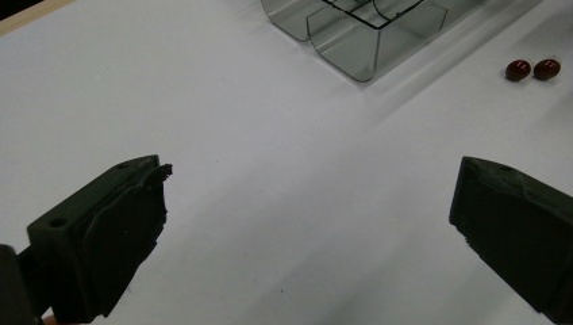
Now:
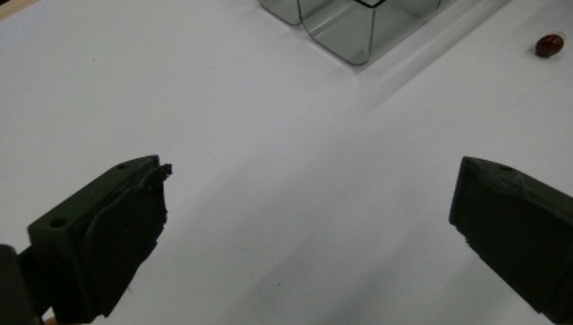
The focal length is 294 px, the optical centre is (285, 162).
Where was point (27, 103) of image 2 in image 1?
[41, 107]
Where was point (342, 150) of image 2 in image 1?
[345, 163]
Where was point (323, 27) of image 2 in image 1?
[330, 45]
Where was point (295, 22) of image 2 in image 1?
[303, 38]
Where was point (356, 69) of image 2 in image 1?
[361, 85]
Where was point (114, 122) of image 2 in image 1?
[124, 128]
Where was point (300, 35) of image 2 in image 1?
[308, 51]
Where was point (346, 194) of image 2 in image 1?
[348, 205]
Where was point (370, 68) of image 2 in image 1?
[375, 85]
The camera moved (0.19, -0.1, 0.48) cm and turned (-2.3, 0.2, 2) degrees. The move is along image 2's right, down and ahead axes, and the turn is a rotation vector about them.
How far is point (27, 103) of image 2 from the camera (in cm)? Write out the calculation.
Match in image 1: (41, 107)
Lens distortion: small
With the camera's turn undone = (41, 107) rotated by (2.3, -0.2, -2) degrees = (35, 103)
Disparity in x = 35 − 27 = 8 px, too small to triangulate
Depth ≈ 21.7 cm
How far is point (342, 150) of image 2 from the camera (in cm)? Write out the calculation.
Match in image 1: (345, 163)
Lens distortion: small
With the camera's turn undone = (345, 163) rotated by (2.3, -0.2, -2) degrees = (344, 149)
Disparity in x = 344 − 342 = 2 px, too small to triangulate
Depth ≈ 15.5 cm
